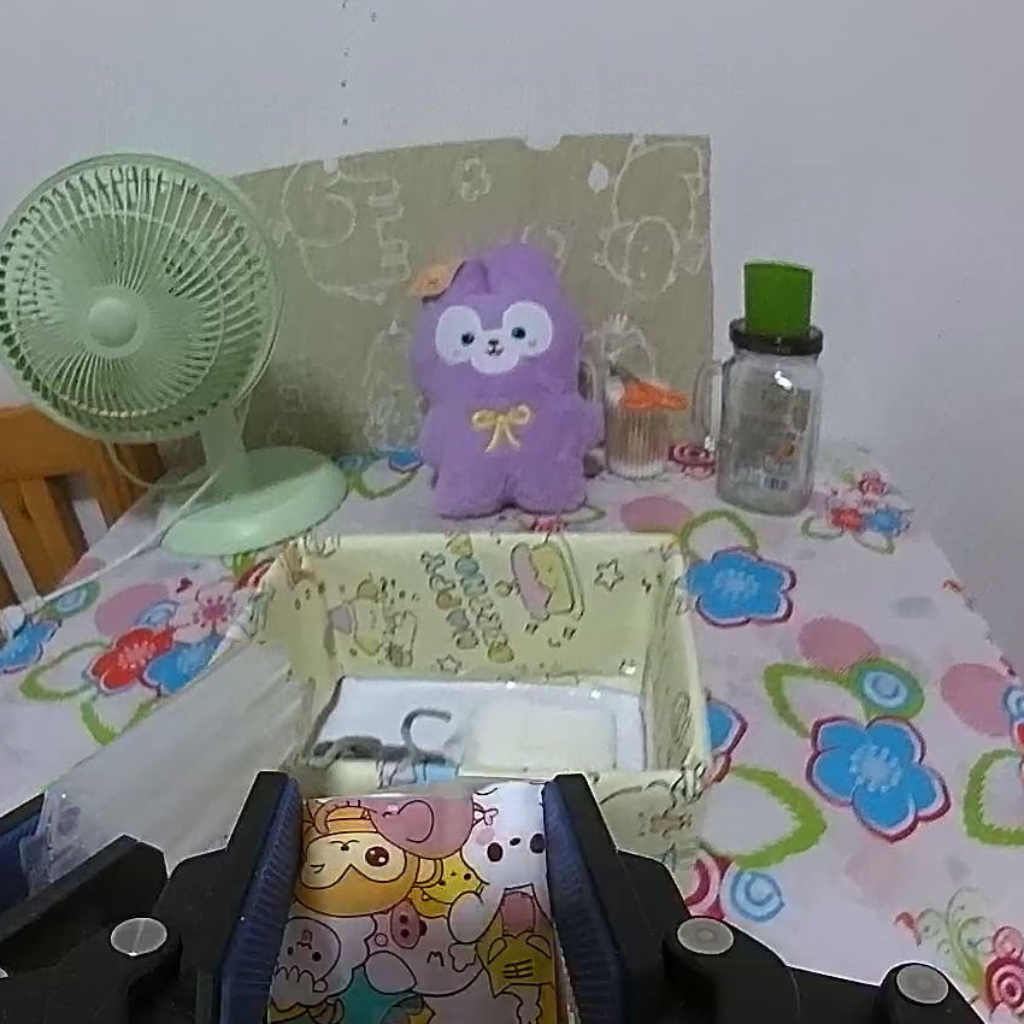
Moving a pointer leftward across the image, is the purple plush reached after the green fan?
no
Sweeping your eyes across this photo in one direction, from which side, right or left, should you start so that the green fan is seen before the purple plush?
left
